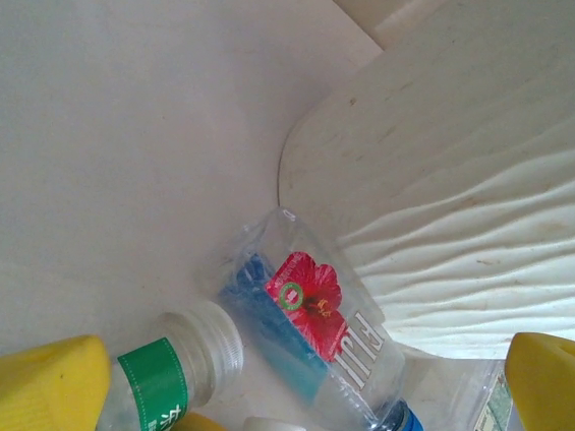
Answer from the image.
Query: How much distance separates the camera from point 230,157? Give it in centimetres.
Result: 25.8 centimetres
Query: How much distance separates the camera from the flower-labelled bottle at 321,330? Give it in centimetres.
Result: 19.4 centimetres
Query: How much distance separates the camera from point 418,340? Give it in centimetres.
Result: 23.9 centimetres
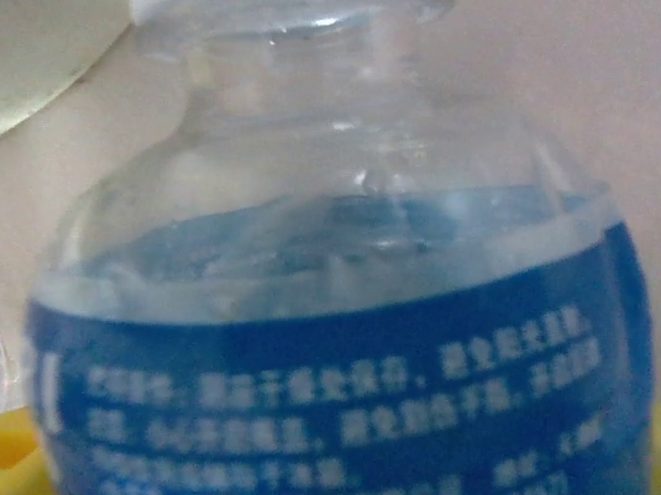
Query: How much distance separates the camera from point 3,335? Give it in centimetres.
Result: 10.9 centimetres
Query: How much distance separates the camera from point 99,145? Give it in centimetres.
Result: 9.4 centimetres
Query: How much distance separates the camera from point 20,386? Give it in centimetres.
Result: 11.5 centimetres
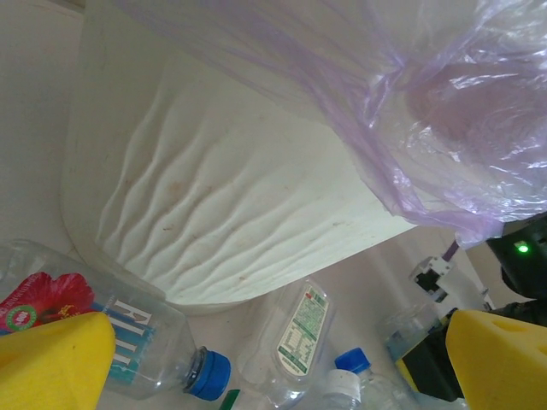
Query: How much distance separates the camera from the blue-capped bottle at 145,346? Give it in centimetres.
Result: 20.1 centimetres
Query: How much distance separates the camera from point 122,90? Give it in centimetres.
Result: 13.6 centimetres
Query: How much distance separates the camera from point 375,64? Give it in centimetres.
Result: 7.4 centimetres
